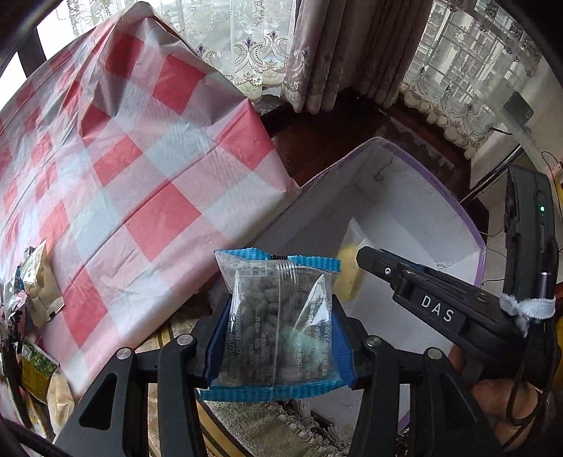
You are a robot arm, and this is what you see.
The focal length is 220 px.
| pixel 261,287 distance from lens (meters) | 0.111 |
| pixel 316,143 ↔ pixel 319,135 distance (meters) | 0.079 |
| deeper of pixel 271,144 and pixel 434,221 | pixel 434,221 |
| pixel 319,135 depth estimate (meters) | 1.105 |
